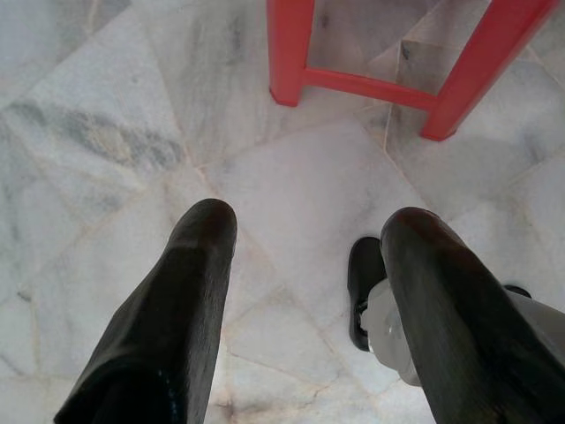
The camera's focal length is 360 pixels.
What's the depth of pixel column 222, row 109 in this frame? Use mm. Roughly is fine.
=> Somewhere near 683 millimetres.
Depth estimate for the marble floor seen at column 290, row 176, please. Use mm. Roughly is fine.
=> About 663 millimetres from the camera.
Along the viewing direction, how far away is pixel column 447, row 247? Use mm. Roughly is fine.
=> Looks like 79 millimetres.
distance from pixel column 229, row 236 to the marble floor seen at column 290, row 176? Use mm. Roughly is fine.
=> 574 millimetres or so.
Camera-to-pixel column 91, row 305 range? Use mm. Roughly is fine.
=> The depth is 694 millimetres.
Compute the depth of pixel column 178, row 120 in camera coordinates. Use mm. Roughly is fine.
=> Its depth is about 692 millimetres.
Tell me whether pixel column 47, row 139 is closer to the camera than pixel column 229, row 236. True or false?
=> False
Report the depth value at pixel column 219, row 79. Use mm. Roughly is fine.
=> About 687 millimetres.
